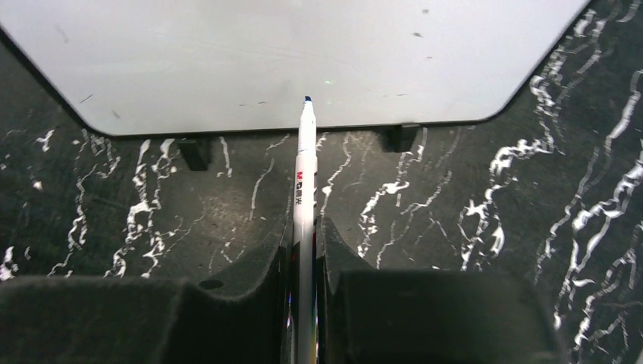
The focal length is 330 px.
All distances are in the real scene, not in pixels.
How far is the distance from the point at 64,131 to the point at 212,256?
0.144 metres

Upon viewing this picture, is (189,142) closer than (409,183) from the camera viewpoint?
Yes

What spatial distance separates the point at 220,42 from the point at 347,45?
0.067 meters

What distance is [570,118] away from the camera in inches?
11.74

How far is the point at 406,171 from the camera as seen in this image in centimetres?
28.3

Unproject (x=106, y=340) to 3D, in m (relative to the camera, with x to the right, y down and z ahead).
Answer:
(-0.020, 0.014, 0.030)

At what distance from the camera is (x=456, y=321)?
31 mm

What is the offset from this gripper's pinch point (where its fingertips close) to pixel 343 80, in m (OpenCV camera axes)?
(0.020, -0.081, 0.050)

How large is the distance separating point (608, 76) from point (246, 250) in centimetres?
36.1

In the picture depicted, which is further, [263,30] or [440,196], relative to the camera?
[440,196]

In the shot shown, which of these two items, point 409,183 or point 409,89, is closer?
point 409,89

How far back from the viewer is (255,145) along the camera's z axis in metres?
0.262

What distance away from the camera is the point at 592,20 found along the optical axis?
28.9 centimetres

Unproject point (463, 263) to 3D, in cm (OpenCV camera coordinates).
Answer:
(13.1, 7.2, 30.2)

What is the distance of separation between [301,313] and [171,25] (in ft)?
0.474

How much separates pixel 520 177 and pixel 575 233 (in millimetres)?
86

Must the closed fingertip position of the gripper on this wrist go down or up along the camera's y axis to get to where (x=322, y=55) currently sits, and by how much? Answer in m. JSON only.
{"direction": "up", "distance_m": 0.089}

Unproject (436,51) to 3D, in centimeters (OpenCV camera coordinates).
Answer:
(6.5, -7.6, 18.5)

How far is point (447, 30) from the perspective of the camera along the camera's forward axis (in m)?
0.173

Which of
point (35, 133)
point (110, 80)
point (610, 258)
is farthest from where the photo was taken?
point (610, 258)

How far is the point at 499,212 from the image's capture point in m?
0.300

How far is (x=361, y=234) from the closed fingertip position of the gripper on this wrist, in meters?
0.143

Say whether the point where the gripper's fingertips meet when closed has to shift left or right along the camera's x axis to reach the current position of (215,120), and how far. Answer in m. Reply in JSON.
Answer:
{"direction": "left", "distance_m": 0.064}

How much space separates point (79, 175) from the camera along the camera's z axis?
0.808ft

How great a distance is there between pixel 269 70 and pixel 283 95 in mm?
21

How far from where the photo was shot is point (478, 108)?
0.775ft

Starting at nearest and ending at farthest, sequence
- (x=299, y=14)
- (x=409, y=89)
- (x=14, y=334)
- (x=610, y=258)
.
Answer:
(x=14, y=334) → (x=299, y=14) → (x=409, y=89) → (x=610, y=258)
